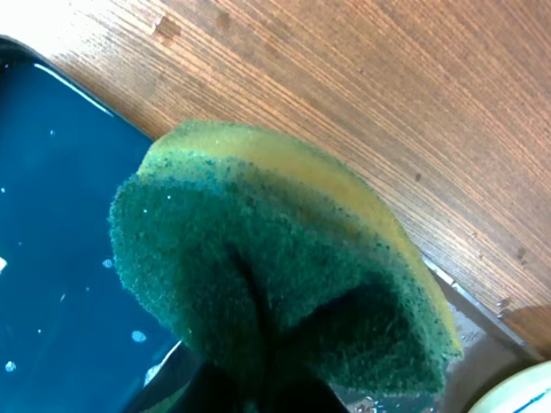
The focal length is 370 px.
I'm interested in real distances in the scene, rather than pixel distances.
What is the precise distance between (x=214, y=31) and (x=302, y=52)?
0.051m

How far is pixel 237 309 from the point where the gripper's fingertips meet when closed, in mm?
25

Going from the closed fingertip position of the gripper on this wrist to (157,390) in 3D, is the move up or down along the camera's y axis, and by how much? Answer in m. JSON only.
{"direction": "down", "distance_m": 0.096}

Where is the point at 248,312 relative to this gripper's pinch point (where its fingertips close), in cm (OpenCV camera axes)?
(-0.1, -1.3, -2.0)

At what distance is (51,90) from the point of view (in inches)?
7.34

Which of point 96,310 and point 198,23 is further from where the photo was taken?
point 96,310

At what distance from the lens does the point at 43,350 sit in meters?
0.230

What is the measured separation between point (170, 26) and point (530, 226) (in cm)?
29.9

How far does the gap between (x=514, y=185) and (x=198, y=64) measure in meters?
0.243

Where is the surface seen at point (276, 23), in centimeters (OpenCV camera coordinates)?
(0.0, -10.2, 20.7)

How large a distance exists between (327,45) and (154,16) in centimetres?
9.7

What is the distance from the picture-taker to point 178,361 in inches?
10.05

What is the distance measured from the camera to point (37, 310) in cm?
22.1

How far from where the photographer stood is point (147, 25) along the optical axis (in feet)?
0.631

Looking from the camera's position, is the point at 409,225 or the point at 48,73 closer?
the point at 48,73

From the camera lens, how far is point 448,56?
0.237 meters

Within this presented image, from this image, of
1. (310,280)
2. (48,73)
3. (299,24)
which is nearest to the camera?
(310,280)

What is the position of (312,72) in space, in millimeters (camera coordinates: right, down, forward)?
(22, -79, 220)

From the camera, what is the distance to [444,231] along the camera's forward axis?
280mm

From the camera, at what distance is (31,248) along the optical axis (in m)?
0.210

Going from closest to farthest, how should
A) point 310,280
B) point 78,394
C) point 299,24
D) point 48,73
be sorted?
1. point 310,280
2. point 48,73
3. point 299,24
4. point 78,394

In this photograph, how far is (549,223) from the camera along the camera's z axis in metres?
0.303

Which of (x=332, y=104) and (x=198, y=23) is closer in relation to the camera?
(x=198, y=23)

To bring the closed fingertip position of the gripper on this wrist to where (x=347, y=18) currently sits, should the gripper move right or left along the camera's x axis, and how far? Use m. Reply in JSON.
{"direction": "right", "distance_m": 0.046}

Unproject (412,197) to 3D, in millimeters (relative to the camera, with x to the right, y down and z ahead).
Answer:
(96, -6, 264)

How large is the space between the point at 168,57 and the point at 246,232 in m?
0.164

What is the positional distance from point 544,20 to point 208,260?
28.6 centimetres
